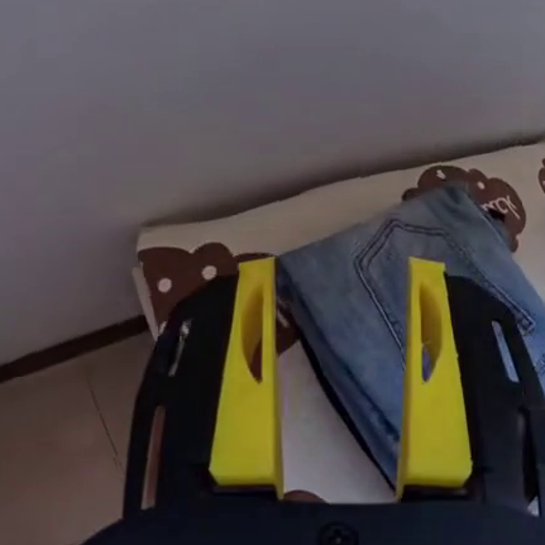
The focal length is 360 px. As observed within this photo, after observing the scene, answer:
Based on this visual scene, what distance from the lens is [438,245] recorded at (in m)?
0.45

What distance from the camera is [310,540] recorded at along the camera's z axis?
0.05 meters

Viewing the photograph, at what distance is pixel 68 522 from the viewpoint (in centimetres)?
79.8

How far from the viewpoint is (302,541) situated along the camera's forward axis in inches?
1.85

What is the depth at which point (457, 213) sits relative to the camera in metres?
0.47

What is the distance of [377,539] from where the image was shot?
4.5cm

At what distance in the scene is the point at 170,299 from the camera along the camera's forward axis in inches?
18.23
